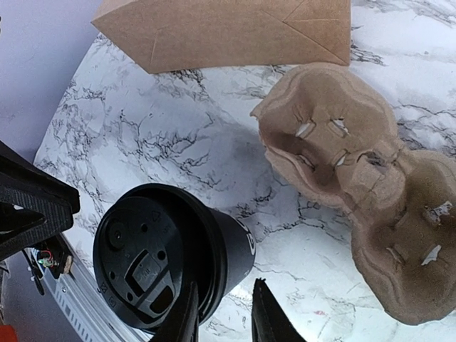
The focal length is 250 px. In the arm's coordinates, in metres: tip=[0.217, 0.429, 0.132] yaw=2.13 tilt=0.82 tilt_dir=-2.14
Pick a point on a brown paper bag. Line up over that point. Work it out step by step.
Brown paper bag: pixel (165, 35)
Where the gripper would land: (281, 261)
Error right in the image ≈ -0.087 m
Error up in the image ≈ 0.224 m
Image right, in the arm's axes = (cos(yaw), sin(yaw)) = (cos(2.13), sin(2.13)) = (-0.531, 0.848)
Image up, in the arm's axes = (-sin(yaw), cos(yaw)) = (-0.848, -0.531)
Move = error right × image right + error up × image up = -0.087 × (-0.531, 0.848) + 0.224 × (-0.848, -0.531) = (-0.144, -0.193) m
New position = tip + move = (0.217, 0.429) + (-0.144, -0.193) = (0.073, 0.236) m
Distance to move = √((-0.144)² + (-0.193)²) = 0.241 m
Lined up to begin with (within 0.02 m)? 0.241 ≥ 0.02, so no
